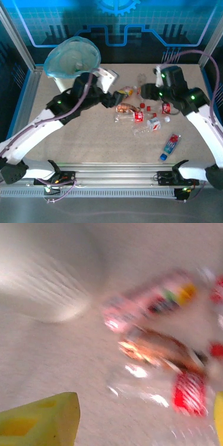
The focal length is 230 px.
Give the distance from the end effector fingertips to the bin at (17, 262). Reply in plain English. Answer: Close to 30.3 centimetres.
